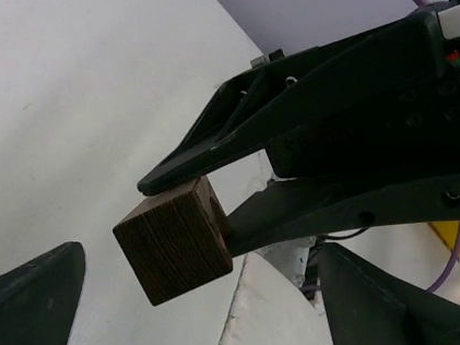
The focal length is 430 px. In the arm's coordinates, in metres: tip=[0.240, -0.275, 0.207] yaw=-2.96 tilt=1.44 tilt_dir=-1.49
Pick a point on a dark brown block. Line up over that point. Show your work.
Dark brown block: at (170, 237)
Spot straight below the gripper: (171, 284)
Error right in the image ≈ -0.008 m
Error up in the image ≈ 0.014 m
Image right, in the arm's axes = (cos(yaw), sin(yaw)) = (cos(-2.96), sin(-2.96)) = (-0.984, -0.181)
Image up, in the arm's axes = (-sin(yaw), cos(yaw)) = (0.181, -0.984)
Move = error right × image right + error up × image up = -0.008 × (-0.984, -0.181) + 0.014 × (0.181, -0.984) = (0.010, -0.012) m
Target = tip + move = (0.240, -0.275) + (0.010, -0.012) = (0.250, -0.287) m
Length of the move = √(0.010² + (-0.012)²) = 0.016 m
Already lined up (within 0.02 m)? 0.016 < 0.02, so yes
